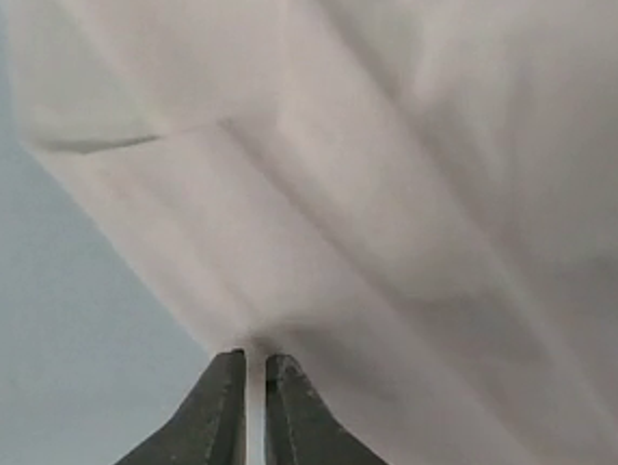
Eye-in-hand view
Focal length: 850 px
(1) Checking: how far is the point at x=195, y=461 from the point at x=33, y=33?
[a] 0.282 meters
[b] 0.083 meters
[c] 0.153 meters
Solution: b
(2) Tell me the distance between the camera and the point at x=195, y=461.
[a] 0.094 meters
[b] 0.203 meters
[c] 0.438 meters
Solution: a
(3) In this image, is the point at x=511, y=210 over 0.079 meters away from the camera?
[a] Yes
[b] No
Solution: a
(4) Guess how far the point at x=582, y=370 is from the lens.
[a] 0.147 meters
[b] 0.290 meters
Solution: a
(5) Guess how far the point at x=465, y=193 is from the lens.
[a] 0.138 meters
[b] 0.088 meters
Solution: a
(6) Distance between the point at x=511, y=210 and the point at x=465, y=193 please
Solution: 0.008 meters
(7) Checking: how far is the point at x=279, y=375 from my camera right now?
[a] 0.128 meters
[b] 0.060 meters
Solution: a
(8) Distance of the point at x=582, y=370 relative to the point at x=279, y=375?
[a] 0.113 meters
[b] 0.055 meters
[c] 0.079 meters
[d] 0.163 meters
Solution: b
